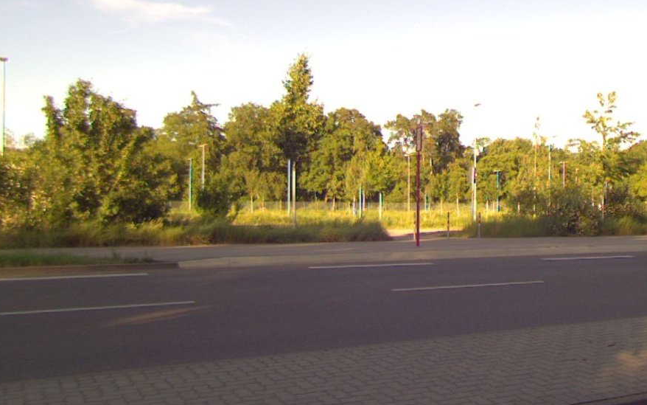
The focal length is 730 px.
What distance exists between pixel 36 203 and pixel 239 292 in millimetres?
13481

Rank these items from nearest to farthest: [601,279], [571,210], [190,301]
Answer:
[190,301], [601,279], [571,210]

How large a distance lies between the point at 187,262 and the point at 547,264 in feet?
21.6

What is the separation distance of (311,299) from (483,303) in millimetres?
2185

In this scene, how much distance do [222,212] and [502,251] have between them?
995 cm

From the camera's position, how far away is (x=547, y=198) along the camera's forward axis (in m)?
31.6

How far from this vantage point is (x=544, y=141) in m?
53.2

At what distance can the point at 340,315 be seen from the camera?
26.9ft

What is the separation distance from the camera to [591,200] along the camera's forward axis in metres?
33.8

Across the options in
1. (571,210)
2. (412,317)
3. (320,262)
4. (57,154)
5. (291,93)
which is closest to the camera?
(412,317)

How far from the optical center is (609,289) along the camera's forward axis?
10.0 meters

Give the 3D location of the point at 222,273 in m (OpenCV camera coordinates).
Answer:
(-1.55, 1.07, 11.87)

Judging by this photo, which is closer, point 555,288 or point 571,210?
point 555,288

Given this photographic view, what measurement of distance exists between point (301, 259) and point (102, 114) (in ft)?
34.3

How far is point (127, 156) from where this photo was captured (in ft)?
72.9

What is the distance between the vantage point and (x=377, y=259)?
560 inches

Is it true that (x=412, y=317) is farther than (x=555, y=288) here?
No

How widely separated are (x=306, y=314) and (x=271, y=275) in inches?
130

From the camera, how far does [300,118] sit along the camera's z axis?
2523 centimetres

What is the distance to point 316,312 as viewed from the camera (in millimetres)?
8393

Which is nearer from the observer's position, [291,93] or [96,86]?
[96,86]

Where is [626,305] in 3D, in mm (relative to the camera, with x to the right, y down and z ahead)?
(3802, 1255, 8683)

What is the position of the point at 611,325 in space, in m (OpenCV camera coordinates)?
(2.83, 1.17, 6.83)
